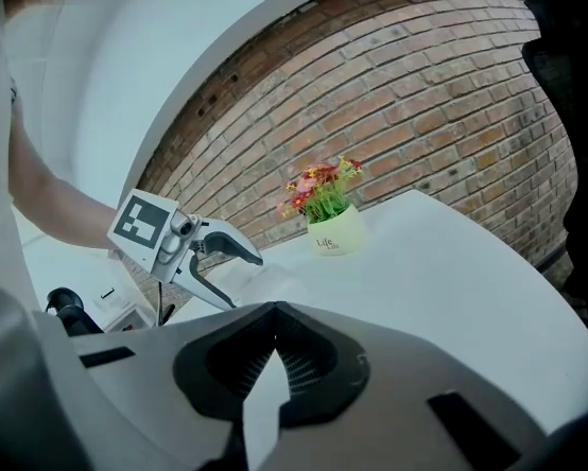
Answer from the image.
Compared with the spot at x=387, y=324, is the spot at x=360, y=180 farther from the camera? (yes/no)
yes

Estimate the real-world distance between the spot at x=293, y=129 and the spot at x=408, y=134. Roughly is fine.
They're about 35 cm apart.

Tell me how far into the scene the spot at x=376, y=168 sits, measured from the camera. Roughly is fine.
44 cm or so.

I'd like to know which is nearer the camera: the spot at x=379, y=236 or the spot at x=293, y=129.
The closer one is the spot at x=379, y=236.

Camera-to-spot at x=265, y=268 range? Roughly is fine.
It's roughly 46 cm from the lens.

